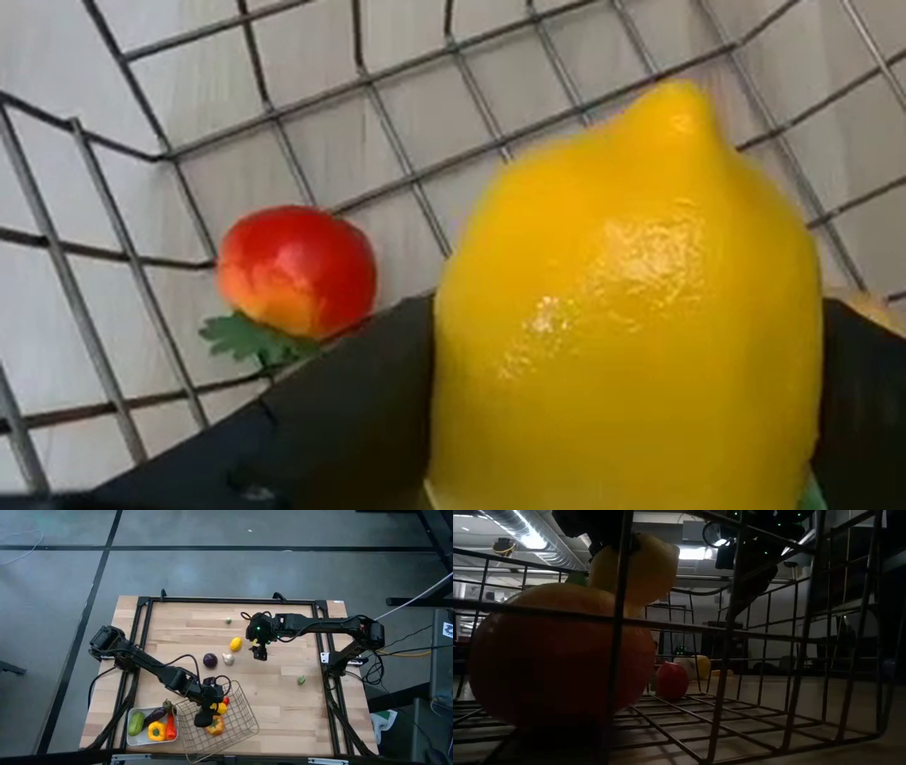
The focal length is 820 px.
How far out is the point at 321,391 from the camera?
0.078 m

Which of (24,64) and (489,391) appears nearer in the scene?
(489,391)

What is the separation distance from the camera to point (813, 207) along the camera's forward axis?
0.223m

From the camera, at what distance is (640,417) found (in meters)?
0.086

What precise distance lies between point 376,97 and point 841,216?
0.439 ft

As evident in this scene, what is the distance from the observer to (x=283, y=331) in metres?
0.193

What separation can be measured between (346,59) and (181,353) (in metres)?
0.082

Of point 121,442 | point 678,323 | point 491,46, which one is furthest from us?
point 491,46

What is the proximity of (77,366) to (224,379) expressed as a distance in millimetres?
31

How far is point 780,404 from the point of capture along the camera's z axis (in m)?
0.087

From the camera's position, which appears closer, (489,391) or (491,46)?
(489,391)

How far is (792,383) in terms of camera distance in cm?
8.7

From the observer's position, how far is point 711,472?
0.283 ft

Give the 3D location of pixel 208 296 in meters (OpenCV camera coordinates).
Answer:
(-0.055, 0.009, 0.198)

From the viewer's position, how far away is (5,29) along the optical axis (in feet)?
0.669

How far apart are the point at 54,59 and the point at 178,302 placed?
0.066m

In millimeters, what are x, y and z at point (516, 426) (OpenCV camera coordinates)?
(7, 19, 90)

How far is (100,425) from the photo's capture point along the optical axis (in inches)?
7.48

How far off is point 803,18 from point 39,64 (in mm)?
207

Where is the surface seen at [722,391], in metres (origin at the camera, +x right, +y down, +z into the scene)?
(0.028, 0.014, 0.084)

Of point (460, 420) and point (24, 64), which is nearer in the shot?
point (460, 420)

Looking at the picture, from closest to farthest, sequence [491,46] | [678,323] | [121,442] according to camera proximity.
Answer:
[678,323] < [121,442] < [491,46]

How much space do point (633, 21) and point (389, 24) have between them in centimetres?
6.9
